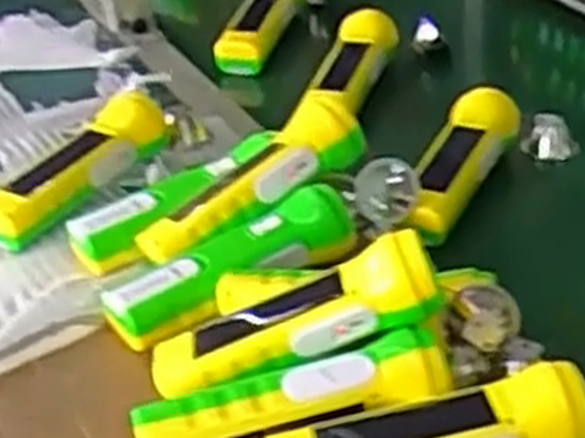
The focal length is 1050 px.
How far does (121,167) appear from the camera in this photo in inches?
29.29

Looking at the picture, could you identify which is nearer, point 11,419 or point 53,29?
point 11,419

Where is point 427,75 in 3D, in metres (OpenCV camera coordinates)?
(0.117, -0.123, 0.916)

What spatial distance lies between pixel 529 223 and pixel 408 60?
0.793ft

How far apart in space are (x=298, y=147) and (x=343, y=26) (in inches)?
7.97

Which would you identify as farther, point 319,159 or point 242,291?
point 319,159

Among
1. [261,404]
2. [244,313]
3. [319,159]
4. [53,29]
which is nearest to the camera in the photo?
[261,404]

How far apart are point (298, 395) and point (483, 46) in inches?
24.71

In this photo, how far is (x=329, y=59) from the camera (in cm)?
83.9

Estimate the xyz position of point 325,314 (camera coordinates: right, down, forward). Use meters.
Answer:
(0.017, 0.050, 0.547)

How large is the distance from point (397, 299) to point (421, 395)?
0.053 m

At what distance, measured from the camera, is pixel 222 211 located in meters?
0.655

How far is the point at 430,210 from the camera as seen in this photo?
686mm

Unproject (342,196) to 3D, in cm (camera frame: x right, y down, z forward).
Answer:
(3.2, -1.4, 68.4)

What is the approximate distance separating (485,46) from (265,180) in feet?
1.588

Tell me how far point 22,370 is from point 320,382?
18.5 centimetres

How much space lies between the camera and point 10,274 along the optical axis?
683 mm

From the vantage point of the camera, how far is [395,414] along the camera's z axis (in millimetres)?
523

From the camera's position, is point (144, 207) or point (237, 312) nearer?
point (237, 312)

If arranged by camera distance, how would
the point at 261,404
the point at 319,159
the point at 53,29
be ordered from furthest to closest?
1. the point at 53,29
2. the point at 319,159
3. the point at 261,404

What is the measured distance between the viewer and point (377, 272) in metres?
0.550

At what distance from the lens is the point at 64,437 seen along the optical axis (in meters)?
0.581

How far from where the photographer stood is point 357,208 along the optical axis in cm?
69.6
